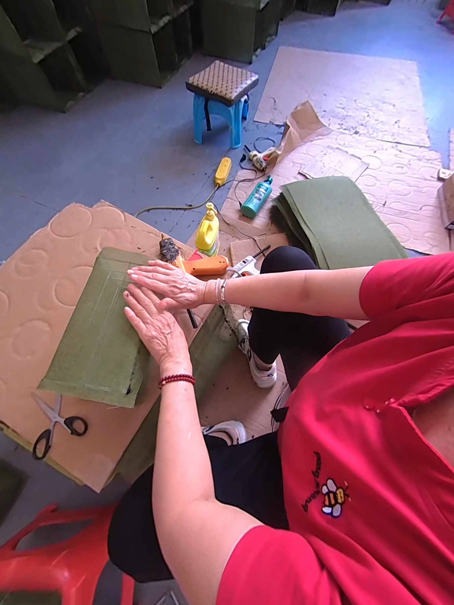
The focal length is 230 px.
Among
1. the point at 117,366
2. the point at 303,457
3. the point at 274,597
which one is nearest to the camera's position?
the point at 274,597

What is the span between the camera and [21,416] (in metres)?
0.472

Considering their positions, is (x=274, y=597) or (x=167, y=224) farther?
(x=167, y=224)

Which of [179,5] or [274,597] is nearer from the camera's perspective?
[274,597]

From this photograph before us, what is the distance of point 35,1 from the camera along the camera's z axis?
115.4 centimetres

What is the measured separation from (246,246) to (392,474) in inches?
37.02

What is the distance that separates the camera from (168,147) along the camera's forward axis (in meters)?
1.337

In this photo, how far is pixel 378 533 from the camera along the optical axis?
0.528 feet

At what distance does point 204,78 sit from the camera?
1.140 metres

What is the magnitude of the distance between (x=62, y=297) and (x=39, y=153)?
1.294 metres

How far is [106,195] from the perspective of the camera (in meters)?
1.177

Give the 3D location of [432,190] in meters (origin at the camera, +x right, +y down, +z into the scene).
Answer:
(1.091, -0.594, 1.199)

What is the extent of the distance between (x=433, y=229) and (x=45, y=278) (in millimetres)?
1593

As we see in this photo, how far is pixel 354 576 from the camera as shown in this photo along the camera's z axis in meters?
0.146

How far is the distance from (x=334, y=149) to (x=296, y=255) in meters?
1.243

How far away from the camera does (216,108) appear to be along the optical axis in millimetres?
1178

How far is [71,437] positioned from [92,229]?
540 millimetres

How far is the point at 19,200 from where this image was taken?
3.887ft

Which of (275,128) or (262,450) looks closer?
(262,450)

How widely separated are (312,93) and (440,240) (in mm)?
1303

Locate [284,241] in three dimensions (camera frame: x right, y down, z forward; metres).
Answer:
(0.258, -0.275, 1.022)

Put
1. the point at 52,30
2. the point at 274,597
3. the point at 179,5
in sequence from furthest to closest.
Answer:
the point at 179,5
the point at 52,30
the point at 274,597

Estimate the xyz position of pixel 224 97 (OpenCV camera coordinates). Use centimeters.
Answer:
(-1.2, -100.4, 110.9)
